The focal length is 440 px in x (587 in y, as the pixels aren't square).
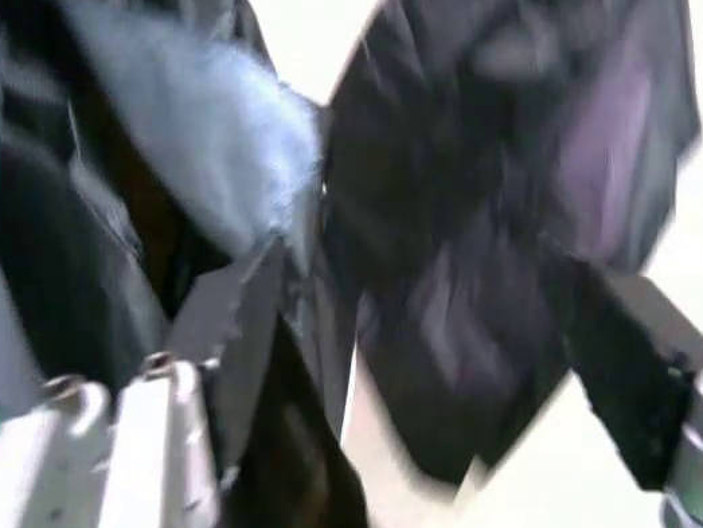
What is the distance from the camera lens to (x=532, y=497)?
456 millimetres

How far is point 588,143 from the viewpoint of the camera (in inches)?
13.06

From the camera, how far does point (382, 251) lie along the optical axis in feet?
1.397

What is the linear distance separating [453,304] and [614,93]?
18.0 centimetres

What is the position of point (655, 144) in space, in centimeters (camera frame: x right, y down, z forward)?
(22.7, -6.7, 31.7)

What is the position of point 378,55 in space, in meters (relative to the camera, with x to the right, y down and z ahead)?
(0.025, -0.144, 0.400)

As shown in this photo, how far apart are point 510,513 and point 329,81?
40.5 cm

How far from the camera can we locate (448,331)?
401 millimetres

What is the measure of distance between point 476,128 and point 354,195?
0.411 ft

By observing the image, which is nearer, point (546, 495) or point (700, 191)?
point (700, 191)

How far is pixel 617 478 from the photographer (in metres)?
0.413

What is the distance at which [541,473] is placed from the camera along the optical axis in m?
0.447

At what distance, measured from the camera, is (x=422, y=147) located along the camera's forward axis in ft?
1.290

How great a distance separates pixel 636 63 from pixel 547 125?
68mm

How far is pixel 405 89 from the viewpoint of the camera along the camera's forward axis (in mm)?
391

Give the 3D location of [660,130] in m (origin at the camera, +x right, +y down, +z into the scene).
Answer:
(0.231, -0.074, 0.317)

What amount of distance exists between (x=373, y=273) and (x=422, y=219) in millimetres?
65

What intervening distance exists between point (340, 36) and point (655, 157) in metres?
0.305

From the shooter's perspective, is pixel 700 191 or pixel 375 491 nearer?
pixel 700 191

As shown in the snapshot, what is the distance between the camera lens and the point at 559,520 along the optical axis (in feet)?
1.463
